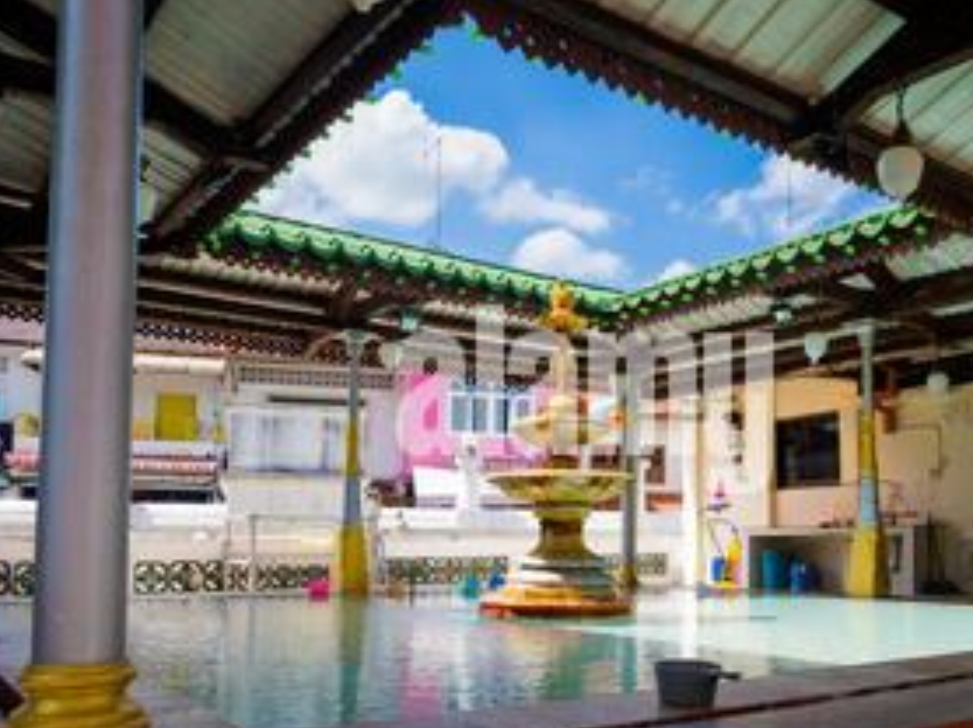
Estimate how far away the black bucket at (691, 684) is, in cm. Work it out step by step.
Opposite edges: (653, 675), (741, 675)
Real size ~ 34.8 cm
Apparent size = 741 - 653 = 88 px
Focal length ~ 890 px
Depth = focal length * real size / apparent size = 890 * 34.8 / 88 = 352.0 cm
